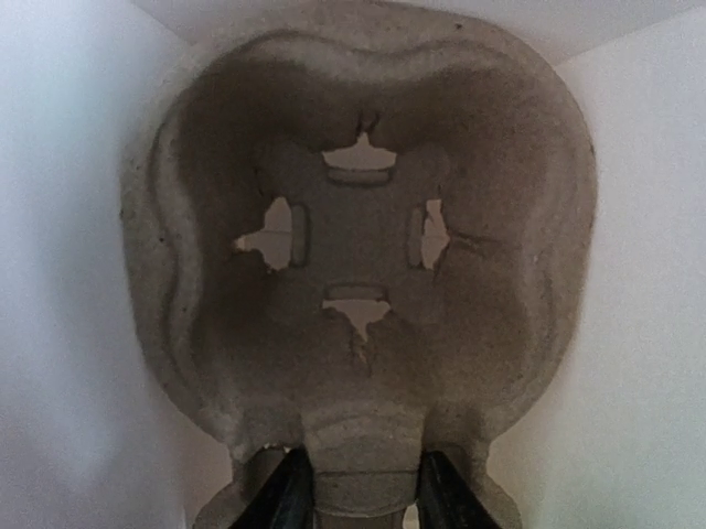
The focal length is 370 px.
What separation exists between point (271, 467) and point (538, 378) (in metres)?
0.068

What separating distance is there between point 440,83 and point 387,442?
7.7cm

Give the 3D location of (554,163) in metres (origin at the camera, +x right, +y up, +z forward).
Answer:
(0.043, 0.025, 0.074)

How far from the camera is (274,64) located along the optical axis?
2.37 inches

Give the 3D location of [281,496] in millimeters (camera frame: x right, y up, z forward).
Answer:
(-17, -47, 68)

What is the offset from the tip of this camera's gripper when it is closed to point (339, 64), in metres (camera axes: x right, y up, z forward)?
(-0.005, 0.091, -0.034)

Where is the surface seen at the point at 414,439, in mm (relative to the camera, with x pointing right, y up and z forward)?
(12, -37, 77)

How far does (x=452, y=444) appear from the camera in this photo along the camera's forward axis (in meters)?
0.084

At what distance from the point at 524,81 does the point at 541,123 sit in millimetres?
11

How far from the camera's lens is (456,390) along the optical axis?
85 millimetres

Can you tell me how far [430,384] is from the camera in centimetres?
8.8

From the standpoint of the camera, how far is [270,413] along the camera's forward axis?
8.2cm

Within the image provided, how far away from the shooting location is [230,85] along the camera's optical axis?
0.213 feet

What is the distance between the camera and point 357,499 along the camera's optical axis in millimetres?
80

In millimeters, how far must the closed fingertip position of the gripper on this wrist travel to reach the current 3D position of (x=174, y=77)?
104

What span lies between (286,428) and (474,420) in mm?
45

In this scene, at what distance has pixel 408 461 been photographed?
0.256ft

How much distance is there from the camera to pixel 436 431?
0.270 ft

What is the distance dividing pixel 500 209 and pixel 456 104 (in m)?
0.028
